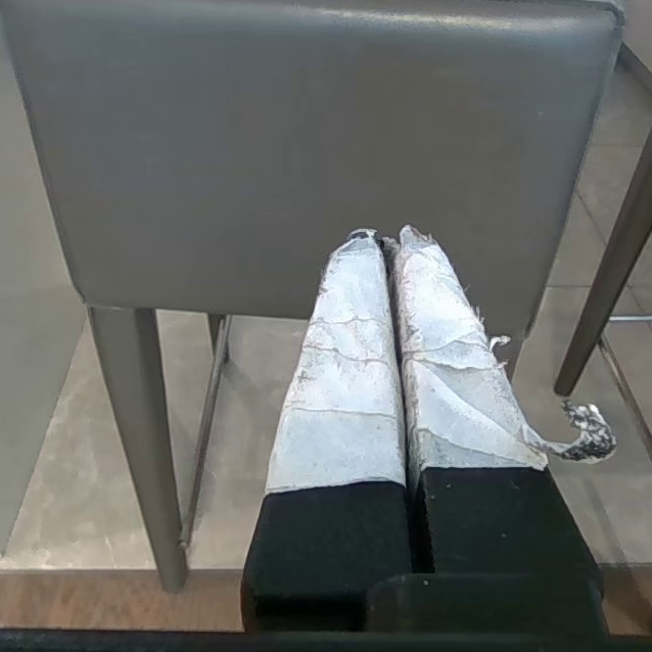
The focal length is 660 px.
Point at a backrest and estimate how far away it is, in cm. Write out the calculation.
Location: (267, 117)
Endpoints: (32, 131), (577, 169)
Size in pixels = sqrt((577 - 32)**2 + (169 - 131)**2) = 546 px
Actual size ~ 35.2 cm
Depth = focal length * actual size / size in pixels = 660 * 35.2 / 546 = 42.5 cm
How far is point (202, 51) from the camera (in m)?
0.381
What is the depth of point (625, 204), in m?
0.897
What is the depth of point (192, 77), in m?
0.392
